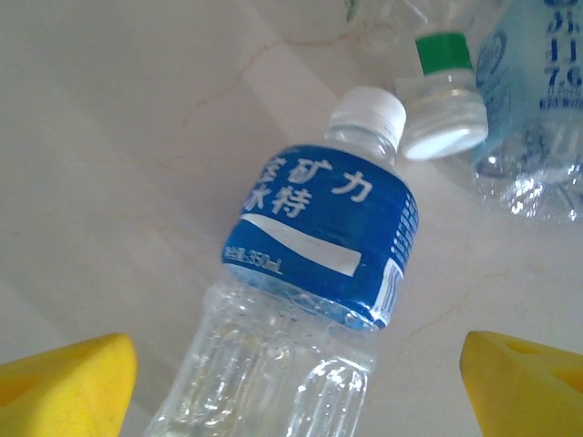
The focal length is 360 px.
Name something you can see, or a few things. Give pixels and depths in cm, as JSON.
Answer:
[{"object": "blue-labelled bottle", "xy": [320, 237], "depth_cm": 10.4}]

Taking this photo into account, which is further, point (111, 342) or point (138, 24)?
point (138, 24)

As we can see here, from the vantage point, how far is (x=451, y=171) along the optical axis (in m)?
0.19

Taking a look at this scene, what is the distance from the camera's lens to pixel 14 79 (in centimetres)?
17.3

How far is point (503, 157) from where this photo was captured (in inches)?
6.18

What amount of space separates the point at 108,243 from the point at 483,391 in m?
0.15

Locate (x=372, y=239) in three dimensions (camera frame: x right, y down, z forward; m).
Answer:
(0.024, 0.007, 0.106)

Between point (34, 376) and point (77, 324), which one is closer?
point (34, 376)

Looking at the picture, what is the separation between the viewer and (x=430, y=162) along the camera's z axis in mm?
188

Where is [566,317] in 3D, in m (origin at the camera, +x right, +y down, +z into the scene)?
(0.134, 0.049, 0.173)

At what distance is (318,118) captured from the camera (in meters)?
0.19

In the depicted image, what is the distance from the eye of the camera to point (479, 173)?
175mm

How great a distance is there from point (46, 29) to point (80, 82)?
37mm

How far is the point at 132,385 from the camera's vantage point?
95mm

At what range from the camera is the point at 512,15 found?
0.17 m

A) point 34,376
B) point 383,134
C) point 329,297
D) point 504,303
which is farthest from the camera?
point 504,303

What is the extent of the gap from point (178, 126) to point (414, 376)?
6.32 inches

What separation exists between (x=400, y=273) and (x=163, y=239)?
10.3cm
